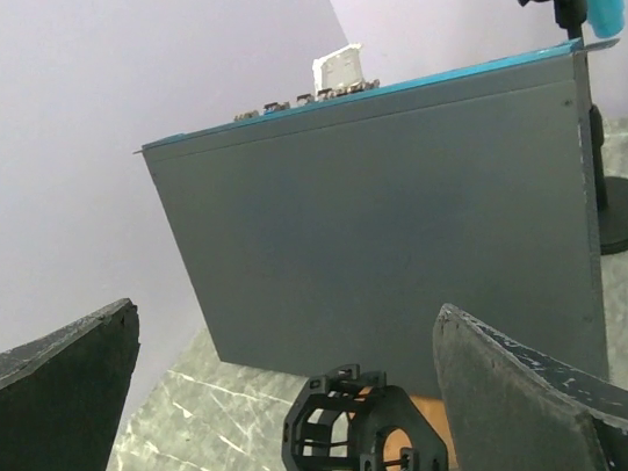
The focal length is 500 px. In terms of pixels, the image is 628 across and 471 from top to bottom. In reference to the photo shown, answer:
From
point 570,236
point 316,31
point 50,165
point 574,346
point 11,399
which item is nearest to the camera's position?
point 11,399

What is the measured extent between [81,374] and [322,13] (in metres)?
0.832

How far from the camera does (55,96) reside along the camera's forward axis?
572 millimetres

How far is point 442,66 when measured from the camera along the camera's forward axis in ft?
2.674

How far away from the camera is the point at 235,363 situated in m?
0.636

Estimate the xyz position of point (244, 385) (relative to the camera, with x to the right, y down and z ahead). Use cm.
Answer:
(-8.9, 19.3, 63.4)

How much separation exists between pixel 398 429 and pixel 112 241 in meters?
0.473

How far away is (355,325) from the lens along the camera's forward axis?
494 millimetres

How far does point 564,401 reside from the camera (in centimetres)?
7.8

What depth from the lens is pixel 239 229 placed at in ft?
1.739

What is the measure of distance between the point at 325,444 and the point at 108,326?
213 mm

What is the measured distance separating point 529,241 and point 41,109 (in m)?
0.527

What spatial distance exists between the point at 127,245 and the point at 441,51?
55.6cm

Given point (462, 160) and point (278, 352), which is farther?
point (278, 352)

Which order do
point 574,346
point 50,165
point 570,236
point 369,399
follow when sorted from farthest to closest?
1. point 50,165
2. point 574,346
3. point 570,236
4. point 369,399

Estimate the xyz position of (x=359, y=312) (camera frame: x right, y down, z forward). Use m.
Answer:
(0.044, 0.075, 0.484)

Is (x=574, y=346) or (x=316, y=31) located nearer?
(x=574, y=346)

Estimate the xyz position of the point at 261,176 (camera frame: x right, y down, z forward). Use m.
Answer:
(-0.050, -0.056, 0.482)

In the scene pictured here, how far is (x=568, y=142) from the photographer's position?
324 mm

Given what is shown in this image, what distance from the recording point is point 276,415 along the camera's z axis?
58.1cm

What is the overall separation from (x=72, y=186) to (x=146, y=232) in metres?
0.114

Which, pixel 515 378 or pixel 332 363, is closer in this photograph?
pixel 515 378

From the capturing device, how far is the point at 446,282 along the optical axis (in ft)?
1.368
